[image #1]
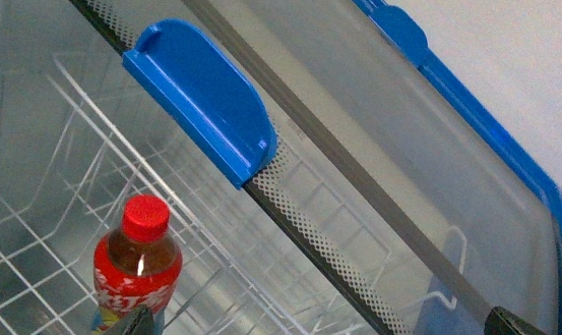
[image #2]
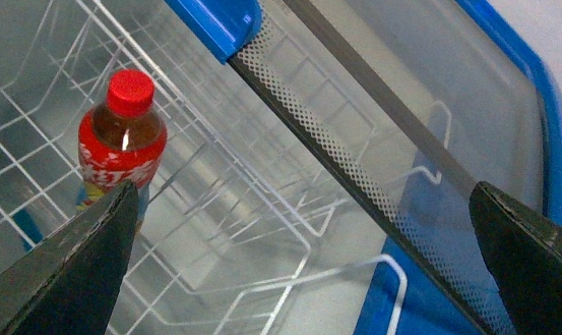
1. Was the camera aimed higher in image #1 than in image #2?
yes
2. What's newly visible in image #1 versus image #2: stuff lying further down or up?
up
